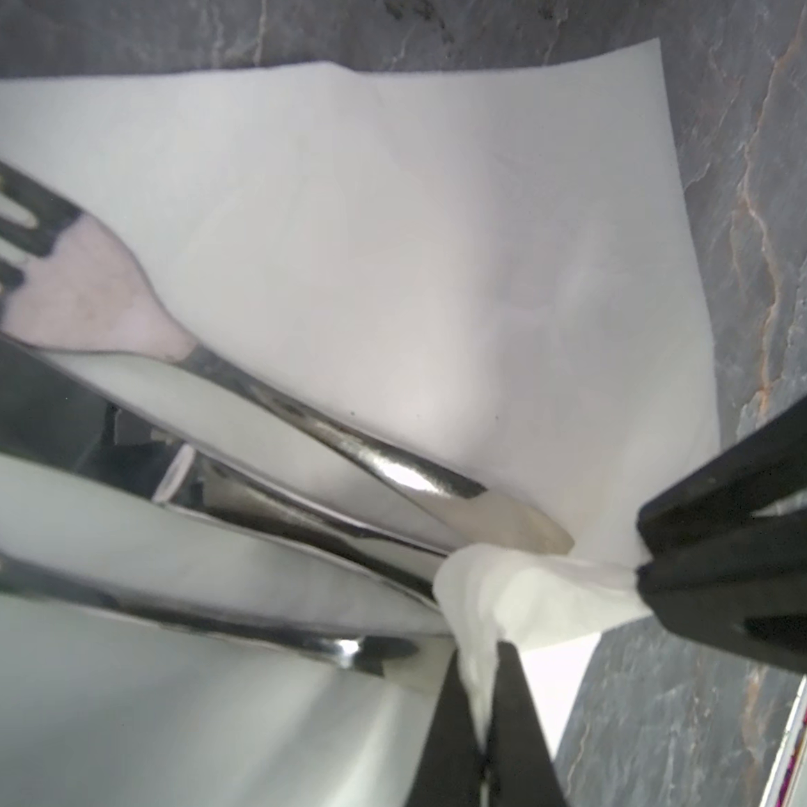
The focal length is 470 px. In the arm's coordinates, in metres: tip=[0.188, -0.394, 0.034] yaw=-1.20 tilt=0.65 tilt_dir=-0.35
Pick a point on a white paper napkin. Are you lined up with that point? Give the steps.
White paper napkin: at (413, 249)
Where the gripper would land, going straight down: (436, 640)
Error right in the picture ≈ -0.006 m
Error up in the picture ≈ 0.084 m
Picture right, in the arm's axes = (cos(yaw), sin(yaw)) = (cos(-1.20), sin(-1.20)) = (0.362, -0.932)
Picture up, in the arm's axes = (-sin(yaw), cos(yaw)) = (0.932, 0.362)
Move = error right × picture right + error up × picture up = -0.006 × (0.362, -0.932) + 0.084 × (0.932, 0.362) = (0.076, 0.036) m
New position = tip + move = (0.188, -0.394) + (0.076, 0.036) = (0.264, -0.358) m
Length of the move = √(0.076² + 0.036²) = 0.084 m
Lined up (within 0.02 m)? 0.084 ≥ 0.02, so no
